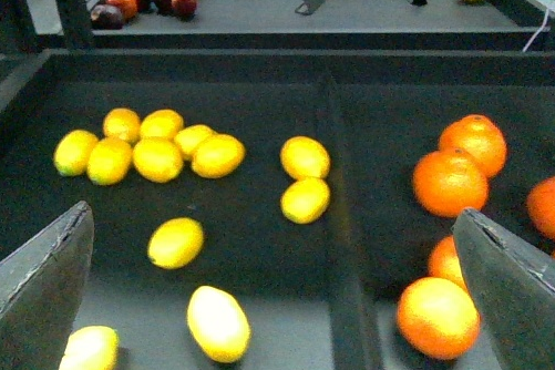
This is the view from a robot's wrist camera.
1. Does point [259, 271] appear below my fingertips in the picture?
Yes.
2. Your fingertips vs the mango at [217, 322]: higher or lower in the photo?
In the photo, the fingertips appear higher than the mango at [217, 322].
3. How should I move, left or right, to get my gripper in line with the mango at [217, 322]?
Confirmed: left.
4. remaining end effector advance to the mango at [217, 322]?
0.21 metres.
